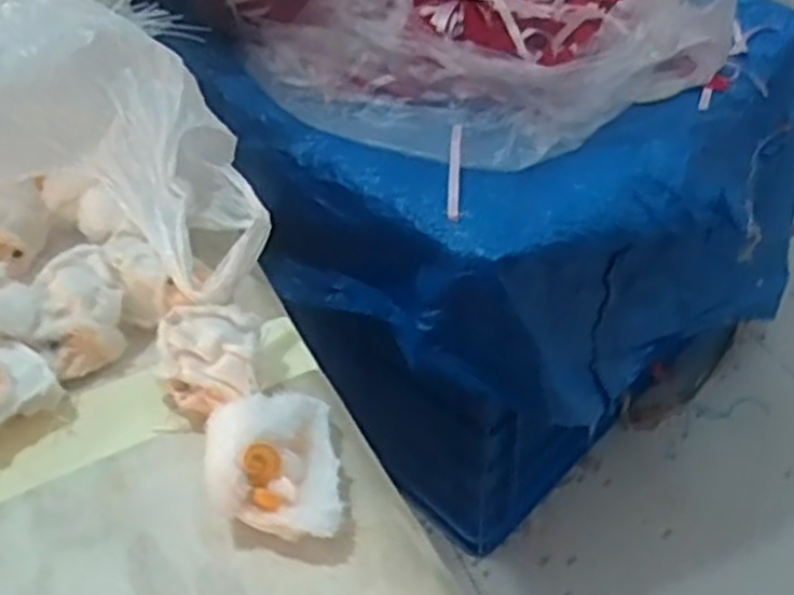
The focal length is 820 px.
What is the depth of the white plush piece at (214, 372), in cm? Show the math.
Edge pixels: (201, 305), (201, 427)
Real size ≈ 5.9 cm
Size in the image = 427 - 305 = 122 px
Distance = focal length · real size / size in the image = 820 · 5.9 / 122 = 39.7 cm
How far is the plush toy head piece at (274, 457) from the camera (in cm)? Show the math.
Edge pixels: (284, 391), (284, 540)
Real size ≈ 6.5 cm
Size in the image = 540 - 391 = 149 px
Distance = focal length · real size / size in the image = 820 · 6.5 / 149 = 35.8 cm
